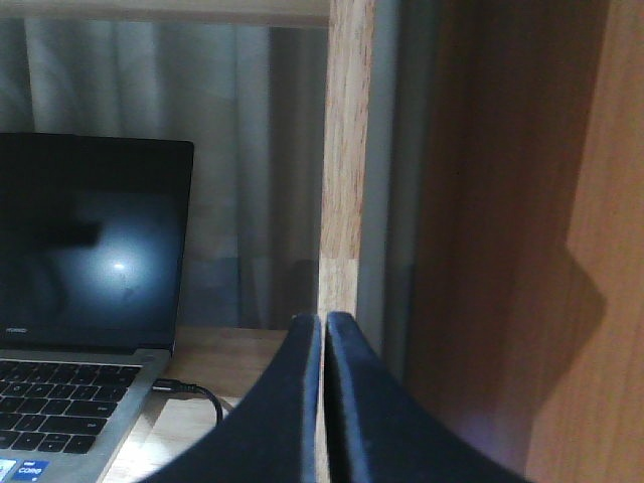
[INFO] pixel (243,361) z distance from camera: 49.7 cm.
[INFO] pixel (95,349)/pixel (535,443) closer to camera: Pixel (535,443).
[INFO] nearer item, pixel (378,455) vs the side panel located at (522,252): Pixel (378,455).
